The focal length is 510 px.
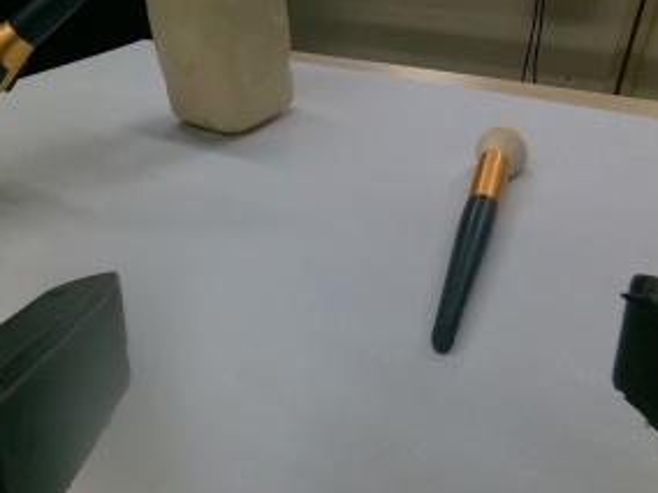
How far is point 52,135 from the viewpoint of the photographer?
40.6cm

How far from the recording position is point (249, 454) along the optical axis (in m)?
0.166

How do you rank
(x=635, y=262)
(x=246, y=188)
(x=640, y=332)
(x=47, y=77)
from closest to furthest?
(x=640, y=332), (x=635, y=262), (x=246, y=188), (x=47, y=77)

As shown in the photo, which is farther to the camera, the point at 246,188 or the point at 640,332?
the point at 246,188

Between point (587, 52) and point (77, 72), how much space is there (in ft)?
4.175

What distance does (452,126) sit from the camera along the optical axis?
37.6 centimetres

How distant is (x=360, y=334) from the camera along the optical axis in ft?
0.683

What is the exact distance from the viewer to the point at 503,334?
0.204 m

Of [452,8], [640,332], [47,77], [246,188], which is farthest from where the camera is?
[452,8]

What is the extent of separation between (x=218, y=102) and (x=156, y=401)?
24.1 centimetres

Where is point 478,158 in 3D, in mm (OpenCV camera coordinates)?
(88, -52, 299)

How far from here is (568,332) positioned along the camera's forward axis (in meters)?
0.203

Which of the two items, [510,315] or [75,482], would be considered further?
[510,315]

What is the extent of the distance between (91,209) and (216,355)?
0.515ft

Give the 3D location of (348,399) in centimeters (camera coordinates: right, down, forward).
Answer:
(0.7, 5.6, 18.2)

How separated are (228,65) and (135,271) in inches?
6.73

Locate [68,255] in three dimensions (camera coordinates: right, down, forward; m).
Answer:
(-0.139, 0.005, 0.267)

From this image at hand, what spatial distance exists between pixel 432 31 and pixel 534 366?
148.4 cm

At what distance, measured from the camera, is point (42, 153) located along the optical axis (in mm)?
378

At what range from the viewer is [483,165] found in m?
0.287

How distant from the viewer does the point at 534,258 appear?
243 millimetres

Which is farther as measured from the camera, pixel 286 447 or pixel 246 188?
pixel 246 188

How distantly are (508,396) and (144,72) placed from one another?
0.506 metres
